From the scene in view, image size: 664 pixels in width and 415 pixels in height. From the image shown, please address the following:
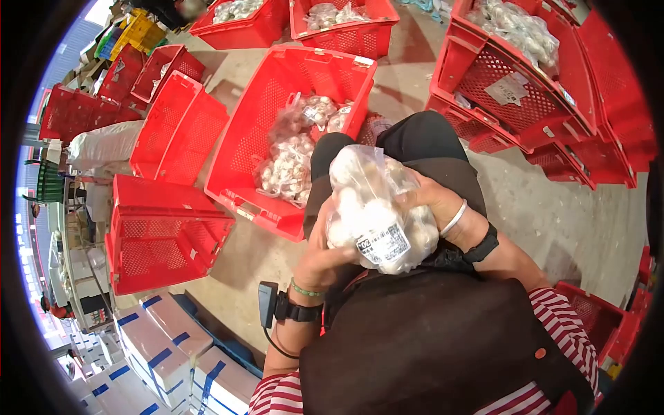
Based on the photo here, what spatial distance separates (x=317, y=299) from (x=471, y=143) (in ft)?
2.803

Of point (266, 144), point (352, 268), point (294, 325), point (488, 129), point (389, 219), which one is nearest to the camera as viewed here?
point (389, 219)

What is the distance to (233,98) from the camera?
37.74 inches

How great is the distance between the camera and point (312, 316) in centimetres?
28.9

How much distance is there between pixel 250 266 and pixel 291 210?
0.391m

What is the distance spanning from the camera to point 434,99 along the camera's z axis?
0.653m

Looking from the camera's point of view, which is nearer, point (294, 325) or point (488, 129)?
point (294, 325)

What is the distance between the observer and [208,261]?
0.948 m

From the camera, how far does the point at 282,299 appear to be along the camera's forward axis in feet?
0.911

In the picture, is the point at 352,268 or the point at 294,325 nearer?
the point at 294,325

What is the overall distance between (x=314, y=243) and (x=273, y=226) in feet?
1.178

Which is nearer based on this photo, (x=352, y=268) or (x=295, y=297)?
(x=295, y=297)

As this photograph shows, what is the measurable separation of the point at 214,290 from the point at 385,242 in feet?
3.748

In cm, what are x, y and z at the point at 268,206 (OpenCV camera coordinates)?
(-26.2, -0.9, 75.4)

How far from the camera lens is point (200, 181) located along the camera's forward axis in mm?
987

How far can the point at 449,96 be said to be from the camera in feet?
1.672

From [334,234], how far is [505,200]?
919mm

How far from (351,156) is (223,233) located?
3.008 feet

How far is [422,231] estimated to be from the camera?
0.838 ft

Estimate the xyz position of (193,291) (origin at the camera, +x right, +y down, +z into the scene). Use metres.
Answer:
(-0.901, 0.504, 1.001)

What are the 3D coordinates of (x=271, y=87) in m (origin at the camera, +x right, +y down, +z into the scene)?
(-0.274, -0.485, 0.712)

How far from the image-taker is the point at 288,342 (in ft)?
0.904

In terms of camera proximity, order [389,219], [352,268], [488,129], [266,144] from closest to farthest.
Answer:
[389,219] < [352,268] < [488,129] < [266,144]
